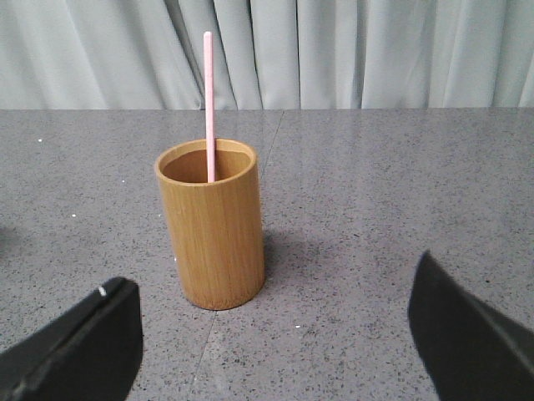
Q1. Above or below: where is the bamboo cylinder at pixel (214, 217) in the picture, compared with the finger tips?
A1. above

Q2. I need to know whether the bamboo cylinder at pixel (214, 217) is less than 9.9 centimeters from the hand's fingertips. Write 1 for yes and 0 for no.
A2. 0

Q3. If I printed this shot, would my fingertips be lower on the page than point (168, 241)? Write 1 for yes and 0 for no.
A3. 1

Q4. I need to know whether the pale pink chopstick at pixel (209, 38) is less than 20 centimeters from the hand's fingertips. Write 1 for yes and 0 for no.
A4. 0

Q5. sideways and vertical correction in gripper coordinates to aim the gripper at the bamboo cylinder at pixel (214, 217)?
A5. left: 4.2 centimeters, then down: 5.6 centimeters

